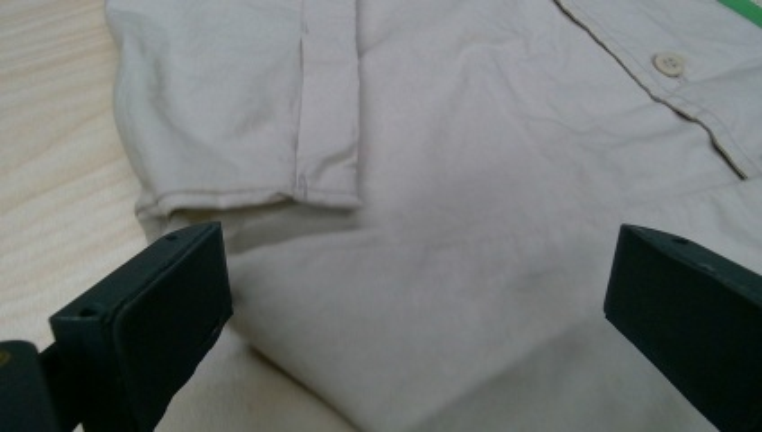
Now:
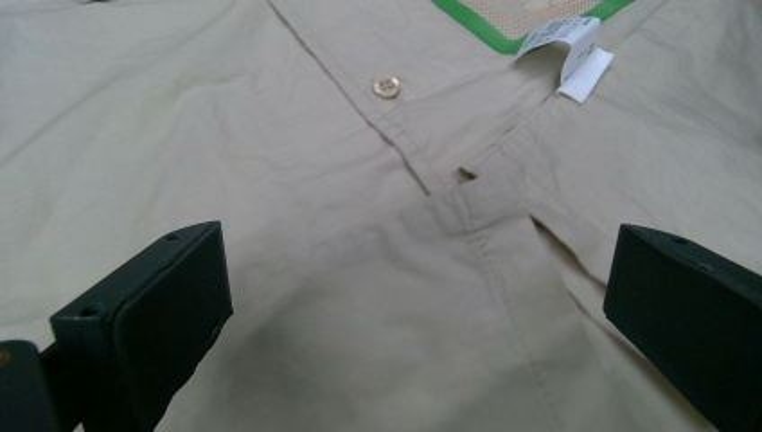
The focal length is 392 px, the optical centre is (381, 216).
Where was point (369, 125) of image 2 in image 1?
[658, 100]
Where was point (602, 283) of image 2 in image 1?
out of view
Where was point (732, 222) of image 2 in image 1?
out of view
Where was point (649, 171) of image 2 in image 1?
out of view
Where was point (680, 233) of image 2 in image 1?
out of view
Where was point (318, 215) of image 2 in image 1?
[630, 182]
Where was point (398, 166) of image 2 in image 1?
[702, 143]
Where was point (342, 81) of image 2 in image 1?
[619, 55]
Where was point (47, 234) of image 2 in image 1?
[360, 168]
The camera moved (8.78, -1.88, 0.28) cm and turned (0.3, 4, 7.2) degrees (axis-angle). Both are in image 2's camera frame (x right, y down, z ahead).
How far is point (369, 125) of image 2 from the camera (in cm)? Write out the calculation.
In image 1: (658, 100)
Lens distortion: small
With the camera's turn undone = (658, 100) rotated by (-0.3, -4, -7.2) degrees = (603, 77)
Disparity in x = 603 − 369 = 234 px
Pixels from centre = 603 − 381 = 222 px
Depth = (focal length × move right − pixels from centre × move ahead) ÷ disparity = (392 × 8.78 − 222 × 0.28) ÷ 234 = (3441.76 − 62.16) ÷ 234 = 3379.6 ÷ 234 = 14.4 cm
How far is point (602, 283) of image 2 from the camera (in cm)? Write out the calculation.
In image 1: out of view, so can't triangulate
Estimated depth ≈ 11.3 cm
